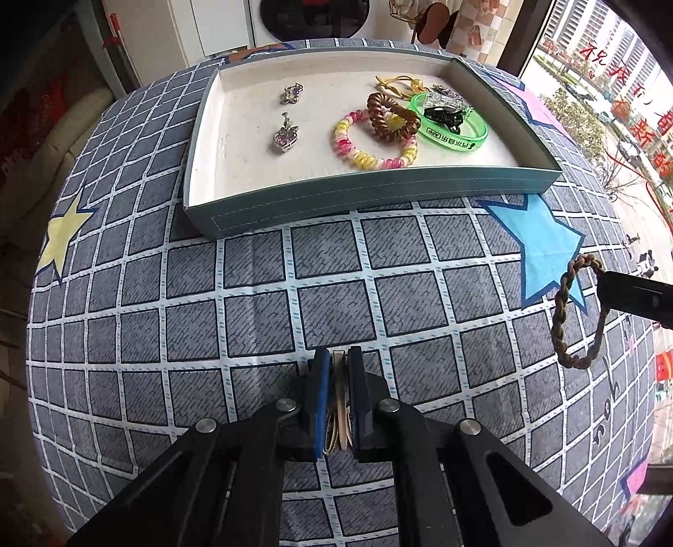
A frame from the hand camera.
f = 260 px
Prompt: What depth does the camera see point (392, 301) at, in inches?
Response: 5.6in

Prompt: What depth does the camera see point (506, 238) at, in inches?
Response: 6.3in

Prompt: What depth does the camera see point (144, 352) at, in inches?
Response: 4.9in

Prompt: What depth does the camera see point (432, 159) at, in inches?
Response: 6.9in

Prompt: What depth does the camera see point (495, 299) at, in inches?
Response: 5.7in

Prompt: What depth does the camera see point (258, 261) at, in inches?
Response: 5.7in

